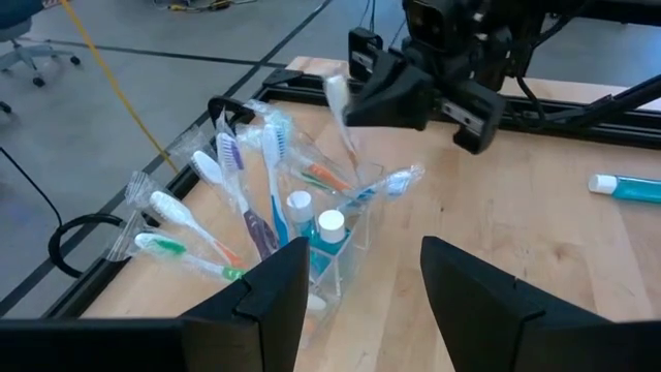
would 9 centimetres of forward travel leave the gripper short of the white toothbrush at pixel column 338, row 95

Yes.

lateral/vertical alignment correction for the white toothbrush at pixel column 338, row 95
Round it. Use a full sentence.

The planar move that aligns the end effector with the white toothbrush at pixel column 338, row 95 is 1 centimetre to the left and 3 centimetres up.

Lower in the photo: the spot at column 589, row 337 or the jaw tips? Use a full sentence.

In the photo, the spot at column 589, row 337 appears lower than the jaw tips.

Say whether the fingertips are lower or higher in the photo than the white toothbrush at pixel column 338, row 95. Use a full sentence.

In the photo, the fingertips appear lower than the white toothbrush at pixel column 338, row 95.

